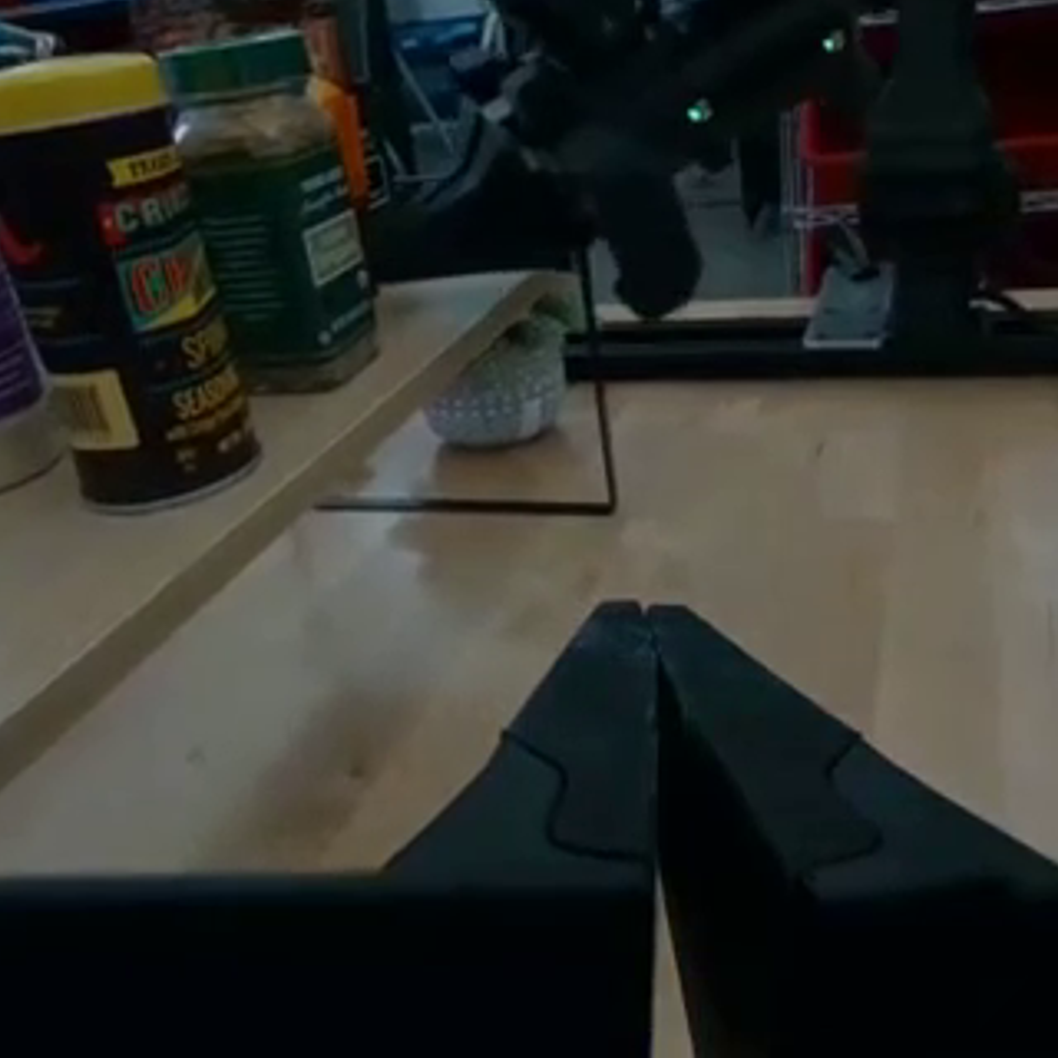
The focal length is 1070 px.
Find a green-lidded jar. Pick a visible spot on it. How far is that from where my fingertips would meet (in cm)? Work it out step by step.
Where the fingertips would meet: pixel (661, 660), depth ≈ 11.0 cm
Green-lidded jar: pixel (249, 133), depth ≈ 31.1 cm
Ahead = object depth − fingertip depth = 31.1 − 11.0 = 20.1 cm
Right of the fingertips ≈ -10.1 cm
Down from the fingertips ≈ -11.8 cm
Total distance = √(ahead² + right² + down²) = √(20.1² + (-10.1)² + (-11.8)²) = 25.4 cm
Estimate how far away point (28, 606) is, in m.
0.238
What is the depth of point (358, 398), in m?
0.336
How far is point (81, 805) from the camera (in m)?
0.406
